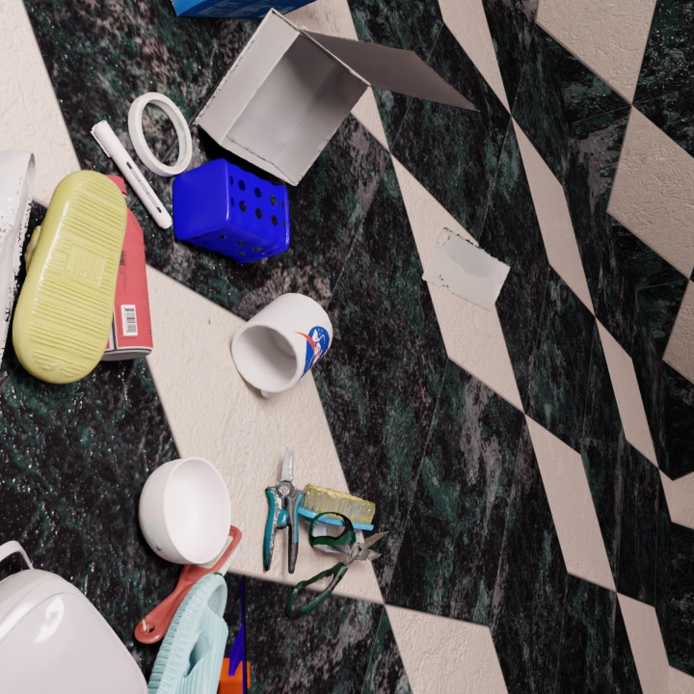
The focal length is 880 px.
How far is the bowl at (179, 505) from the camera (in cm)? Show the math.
Opposite edges: (184, 458), (184, 565)
Physical span across the line of sight ≈ 10.7 cm
Span in the image = 565 − 458 = 107 px
Distance from the camera = focal length × physical span ÷ span in the image = 880 × 10.7 ÷ 107 = 88.0 cm
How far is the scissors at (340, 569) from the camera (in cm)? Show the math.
Opposite edges: (335, 511), (293, 618)
Physical span across the line of sight ≈ 14.3 cm
Span in the image = √((335 − 293)² + (618 − 511)²) = 115 px
Distance from the camera = focal length × physical span ÷ span in the image = 880 × 14.3 ÷ 115 = 109.4 cm
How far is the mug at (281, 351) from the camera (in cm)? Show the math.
Opposite edges: (244, 380), (320, 304)
Physical span across the line of sight ≈ 12.9 cm
Span in the image = √((320 − 244)² + (380 − 304)²) = 107 px
Distance from the camera = focal length × physical span ÷ span in the image = 880 × 12.9 ÷ 107 = 106.1 cm
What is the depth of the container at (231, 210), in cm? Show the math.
Opposite edges: (173, 210), (288, 210)
Physical span across the line of sight ≈ 13.3 cm
Span in the image = 288 − 173 = 115 px
Distance from the camera = focal length × physical span ÷ span in the image = 880 × 13.3 ÷ 115 = 101.8 cm
